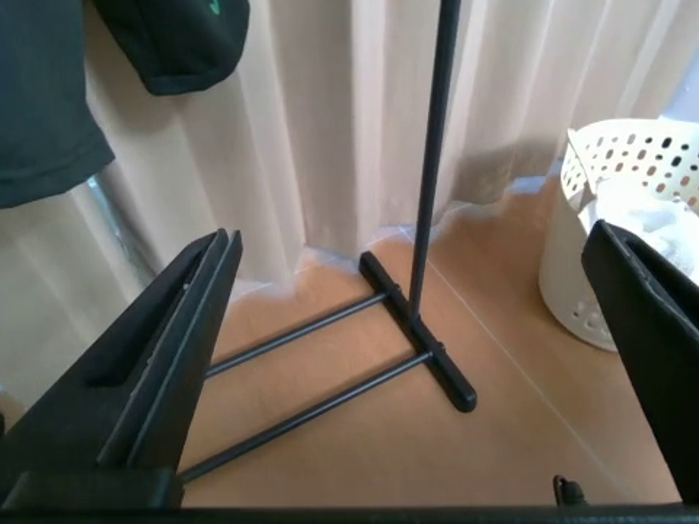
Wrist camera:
Input: Need the camera-distance difference: the surface at 321,168 minus the surface at 600,192. I need it in mm. Roughly is fine.
Output: 228 millimeters
Input: How far away does the surface at 252,111 sit from the point where this was shot, in mm? Roughly is fine.
Output: 731 millimeters
Input: For this image, determine the depth of the surface at 380,178. I need it in mm. Roughly is fine.
Output: 1034 millimeters
